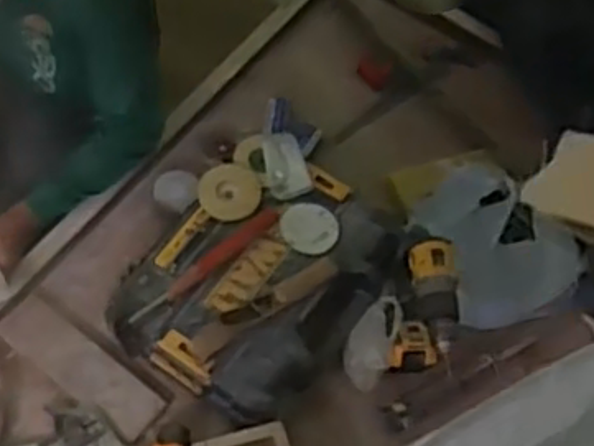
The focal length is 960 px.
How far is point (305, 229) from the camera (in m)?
1.53
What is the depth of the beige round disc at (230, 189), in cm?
155.6
